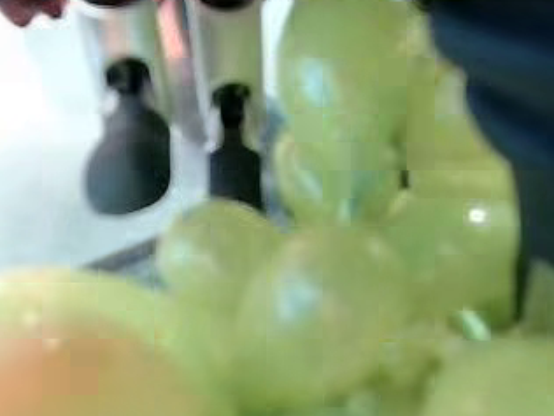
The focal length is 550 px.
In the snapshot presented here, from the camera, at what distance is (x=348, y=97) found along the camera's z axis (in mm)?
97

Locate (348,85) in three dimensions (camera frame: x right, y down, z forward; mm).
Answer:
(12, -22, 97)

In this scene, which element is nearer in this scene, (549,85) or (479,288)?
(549,85)

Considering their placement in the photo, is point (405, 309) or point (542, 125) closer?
point (542, 125)

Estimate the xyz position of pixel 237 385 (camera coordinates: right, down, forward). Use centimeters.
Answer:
(-0.6, 2.8, 8.5)

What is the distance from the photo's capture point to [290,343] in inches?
3.14

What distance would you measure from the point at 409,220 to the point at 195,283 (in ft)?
0.126

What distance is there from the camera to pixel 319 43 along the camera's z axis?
100mm

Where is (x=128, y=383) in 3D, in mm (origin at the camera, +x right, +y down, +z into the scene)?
(-19, 22, 67)

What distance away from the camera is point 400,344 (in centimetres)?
8.2

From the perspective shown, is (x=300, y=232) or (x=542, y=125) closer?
(x=542, y=125)

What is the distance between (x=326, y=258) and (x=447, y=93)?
3.5 cm

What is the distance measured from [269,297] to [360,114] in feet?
0.120

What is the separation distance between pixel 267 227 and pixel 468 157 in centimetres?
3.7

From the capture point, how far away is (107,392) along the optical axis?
6.4 centimetres

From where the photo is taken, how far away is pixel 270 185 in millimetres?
141

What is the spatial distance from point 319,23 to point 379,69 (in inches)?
0.58

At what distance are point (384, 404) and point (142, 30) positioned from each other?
95 millimetres

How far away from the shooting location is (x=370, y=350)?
79 millimetres

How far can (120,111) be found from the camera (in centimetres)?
13.0

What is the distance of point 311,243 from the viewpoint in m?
0.085
